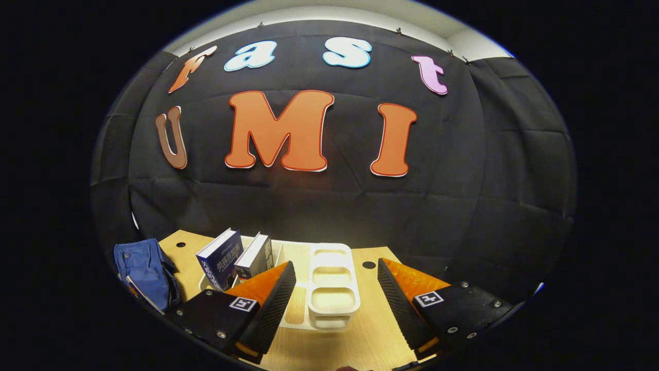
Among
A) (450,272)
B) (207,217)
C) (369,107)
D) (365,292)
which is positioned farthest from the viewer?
(450,272)

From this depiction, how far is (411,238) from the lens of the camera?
2.173 feet

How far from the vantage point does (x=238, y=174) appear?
0.51 meters

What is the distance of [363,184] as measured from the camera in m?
0.56

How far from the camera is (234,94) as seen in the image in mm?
408

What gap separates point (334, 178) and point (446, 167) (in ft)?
1.54

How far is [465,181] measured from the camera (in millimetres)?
596

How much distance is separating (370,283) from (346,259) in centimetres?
20.3

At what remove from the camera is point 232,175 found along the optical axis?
19.87 inches

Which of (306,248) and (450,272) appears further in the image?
(450,272)

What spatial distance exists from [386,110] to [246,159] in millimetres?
497

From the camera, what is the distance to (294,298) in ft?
1.17

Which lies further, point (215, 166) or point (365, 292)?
point (215, 166)

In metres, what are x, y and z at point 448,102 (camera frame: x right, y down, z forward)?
(0.514, -0.431, 0.492)

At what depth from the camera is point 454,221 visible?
656mm

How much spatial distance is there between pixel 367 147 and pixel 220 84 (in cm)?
61.0

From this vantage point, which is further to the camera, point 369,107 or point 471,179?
point 471,179

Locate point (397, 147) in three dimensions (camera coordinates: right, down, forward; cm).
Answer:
(22.4, -16.2, 51.5)

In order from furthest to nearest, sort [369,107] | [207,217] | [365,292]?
[207,217] > [369,107] > [365,292]

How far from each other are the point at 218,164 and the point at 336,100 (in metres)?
0.46

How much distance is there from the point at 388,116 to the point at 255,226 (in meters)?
0.66

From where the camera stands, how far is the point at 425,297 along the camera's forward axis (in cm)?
6.4

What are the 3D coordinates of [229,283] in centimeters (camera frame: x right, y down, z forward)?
(-22.1, 23.2, 26.1)
